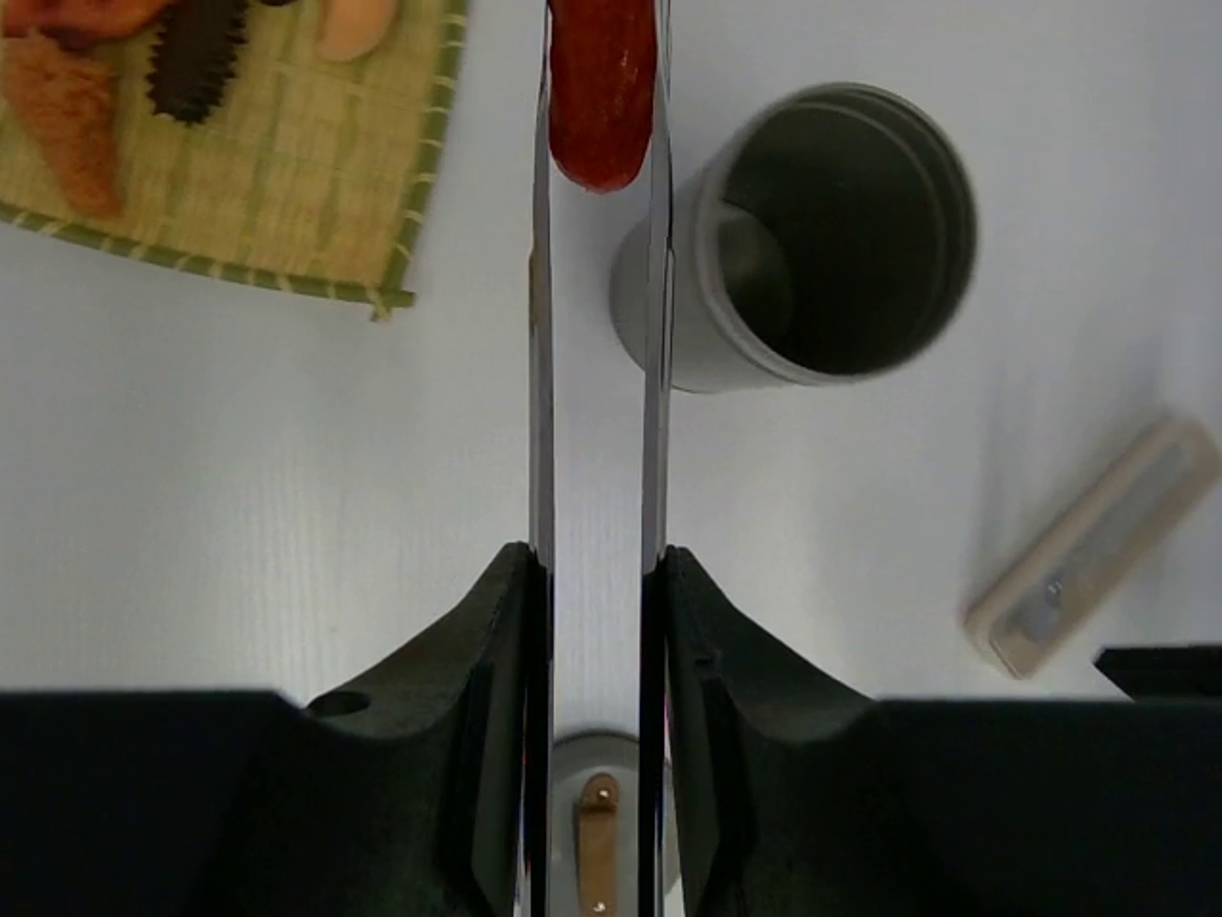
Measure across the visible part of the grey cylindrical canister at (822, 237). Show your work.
Physical size ~ 11.1 cm
Endpoints: (673, 237), (974, 237)
Size in the image = 974 - 673 = 301 px
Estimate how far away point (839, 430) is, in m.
0.432
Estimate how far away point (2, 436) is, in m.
0.341
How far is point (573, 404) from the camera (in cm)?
39.7
